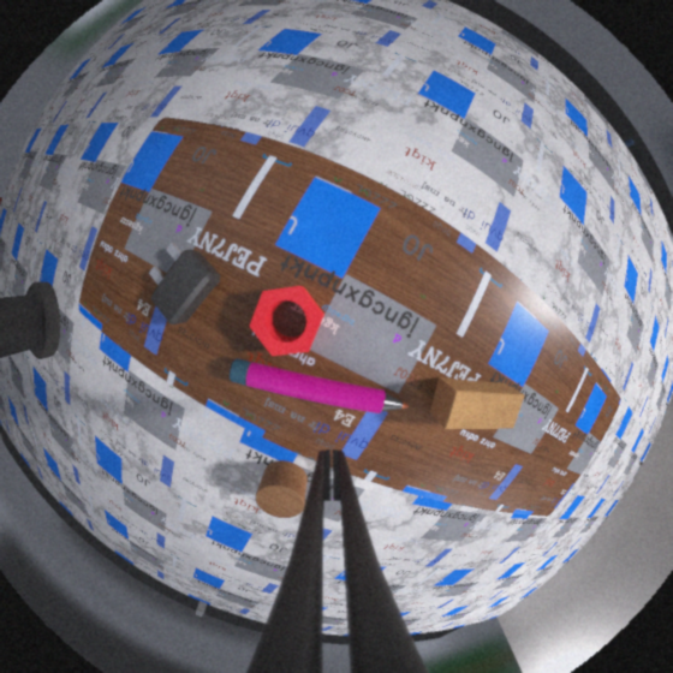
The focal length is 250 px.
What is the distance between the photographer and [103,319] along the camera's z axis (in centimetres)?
16.1

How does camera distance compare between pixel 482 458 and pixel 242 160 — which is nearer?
pixel 242 160

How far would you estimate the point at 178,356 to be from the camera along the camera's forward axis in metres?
0.17

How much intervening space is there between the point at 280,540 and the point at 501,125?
45.9 cm

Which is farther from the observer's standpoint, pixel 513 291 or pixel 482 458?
pixel 482 458

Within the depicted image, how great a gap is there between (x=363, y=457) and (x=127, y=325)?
222 millimetres

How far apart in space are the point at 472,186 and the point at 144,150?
28.2 centimetres

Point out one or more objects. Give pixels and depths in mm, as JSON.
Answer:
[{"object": "nut", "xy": [268, 327], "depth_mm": 151}, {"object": "box", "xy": [475, 404], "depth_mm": 146}, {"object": "charger", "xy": [183, 285], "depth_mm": 138}, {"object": "cylinder", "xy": [283, 489], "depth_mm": 151}, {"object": "marker", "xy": [313, 387], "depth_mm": 156}]

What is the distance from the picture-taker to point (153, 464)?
183mm

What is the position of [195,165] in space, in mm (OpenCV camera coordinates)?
(-110, -133, 145)

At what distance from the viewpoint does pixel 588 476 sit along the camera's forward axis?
209 millimetres

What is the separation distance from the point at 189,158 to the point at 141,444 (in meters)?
0.26

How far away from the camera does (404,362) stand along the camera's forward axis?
171 mm

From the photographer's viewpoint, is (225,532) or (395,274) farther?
(225,532)

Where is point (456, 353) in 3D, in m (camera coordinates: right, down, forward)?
(0.087, 0.013, 0.171)

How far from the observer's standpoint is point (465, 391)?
14.5cm

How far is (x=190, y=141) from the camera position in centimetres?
14.0

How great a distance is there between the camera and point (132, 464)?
18.4 centimetres
